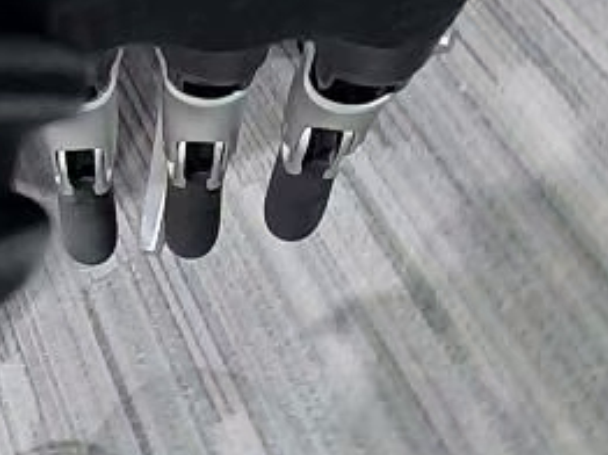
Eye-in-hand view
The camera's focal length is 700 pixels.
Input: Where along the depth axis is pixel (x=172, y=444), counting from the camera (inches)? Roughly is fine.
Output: 25 in
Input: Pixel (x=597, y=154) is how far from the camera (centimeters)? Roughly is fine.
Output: 62 cm
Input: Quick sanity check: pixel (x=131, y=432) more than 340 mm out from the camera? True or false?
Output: true
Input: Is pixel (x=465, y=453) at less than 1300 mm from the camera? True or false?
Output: true
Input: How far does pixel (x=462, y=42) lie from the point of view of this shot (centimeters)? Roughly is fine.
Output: 68 cm
